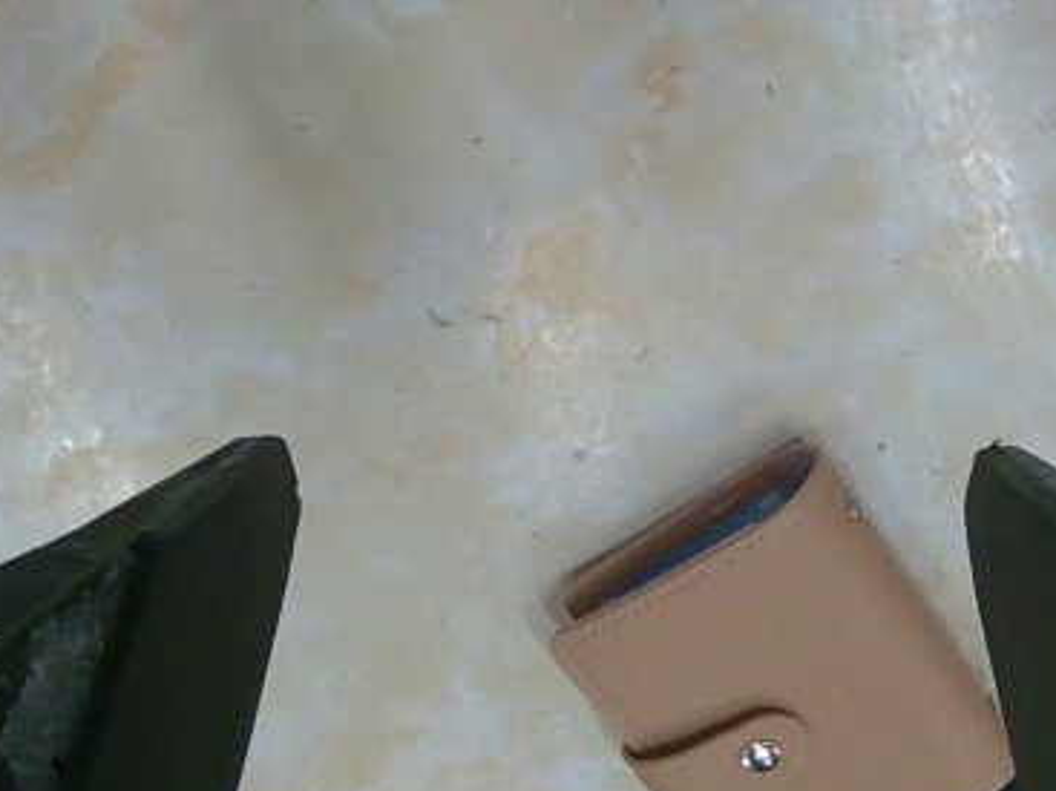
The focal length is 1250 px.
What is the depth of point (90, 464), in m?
0.276
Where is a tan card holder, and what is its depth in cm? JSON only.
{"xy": [775, 677], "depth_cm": 29.2}
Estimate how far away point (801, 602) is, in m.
0.285
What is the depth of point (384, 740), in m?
0.307
